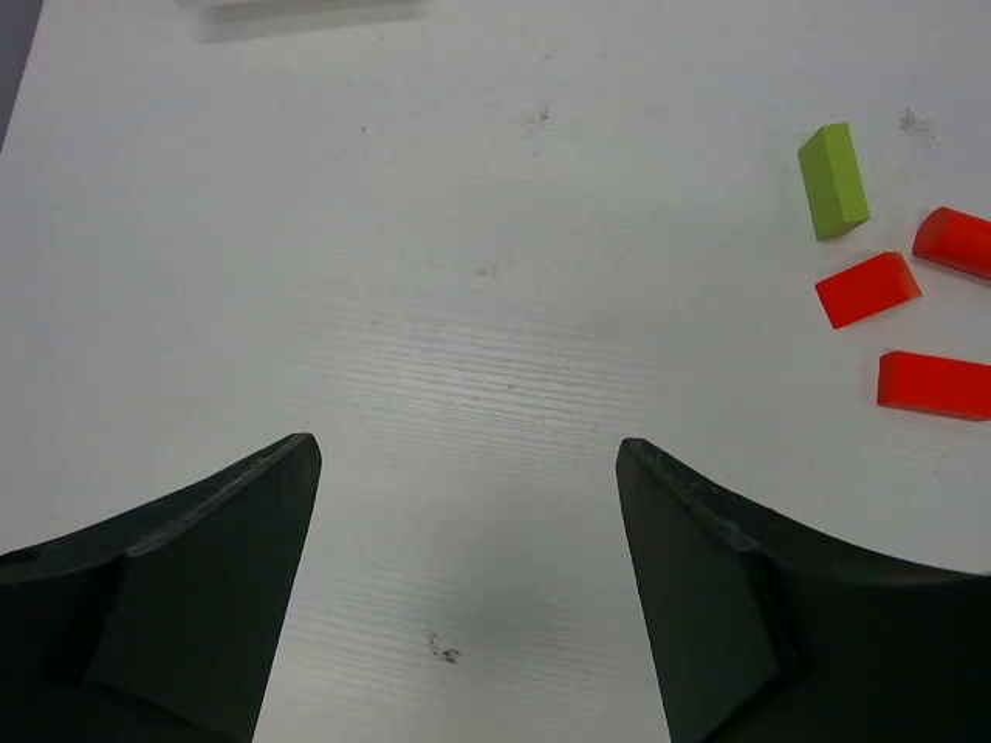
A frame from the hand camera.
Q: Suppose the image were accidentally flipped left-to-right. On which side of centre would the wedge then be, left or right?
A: left
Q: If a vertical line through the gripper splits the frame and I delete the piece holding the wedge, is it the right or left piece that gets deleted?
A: right
